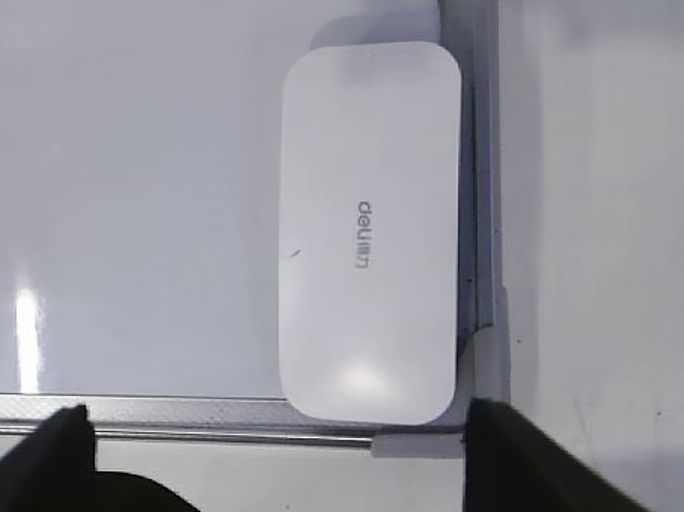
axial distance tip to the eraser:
164 mm.
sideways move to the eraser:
40 mm to the right.
